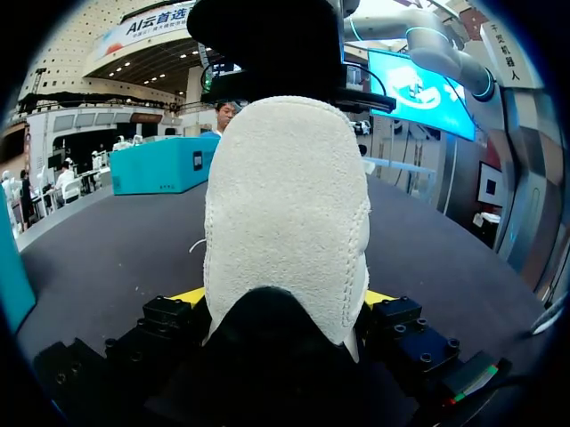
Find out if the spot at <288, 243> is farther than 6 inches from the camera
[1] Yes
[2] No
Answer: [2]
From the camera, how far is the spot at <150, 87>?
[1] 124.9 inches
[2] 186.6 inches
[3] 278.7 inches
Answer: [2]
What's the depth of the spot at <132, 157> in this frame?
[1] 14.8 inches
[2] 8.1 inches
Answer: [1]
